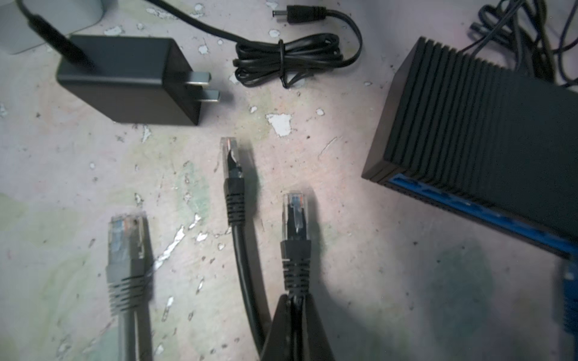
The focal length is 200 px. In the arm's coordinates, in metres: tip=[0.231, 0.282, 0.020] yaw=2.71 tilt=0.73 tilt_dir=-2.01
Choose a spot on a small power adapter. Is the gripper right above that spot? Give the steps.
Small power adapter: pixel (139, 83)
Going straight down, the gripper lands at: (291, 301)
Offset right in the picture ≈ -0.068 m
Offset up in the picture ≈ 0.091 m
Picture right, in the arm's axes = (cos(yaw), sin(yaw)) = (cos(2.71), sin(2.71)) = (-0.908, 0.418)
Picture up, in the arm's axes = (-sin(yaw), cos(yaw)) = (-0.418, -0.908)
Move = offset right · picture right + offset up · picture up = -0.068 · (-0.908, 0.418) + 0.091 · (-0.418, -0.908) = (0.024, -0.111) m
Target = tip + move = (0.231, 0.282) + (0.024, -0.111) = (0.255, 0.171) m
Distance to move = √(0.024² + (-0.111)²) = 0.114 m
Lined up (within 0.02 m)? 0.114 ≥ 0.02, so no
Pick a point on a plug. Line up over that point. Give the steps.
Plug: pixel (298, 13)
Going straight down, the gripper lands at: (291, 301)
Offset right in the picture ≈ 0.004 m
Offset up in the picture ≈ 0.165 m
Picture right, in the arm's axes = (cos(yaw), sin(yaw)) = (cos(2.71), sin(2.71)) = (-0.908, 0.418)
Picture up, in the arm's axes = (-sin(yaw), cos(yaw)) = (-0.418, -0.908)
Move = offset right · picture right + offset up · picture up = 0.004 · (-0.908, 0.418) + 0.165 · (-0.418, -0.908) = (-0.073, -0.148) m
Target = tip + move = (0.231, 0.282) + (-0.073, -0.148) = (0.158, 0.134) m
Distance to move = √((-0.073)² + (-0.148)²) = 0.165 m
Lined up to begin with (within 0.02 m)? 0.165 ≥ 0.02, so no
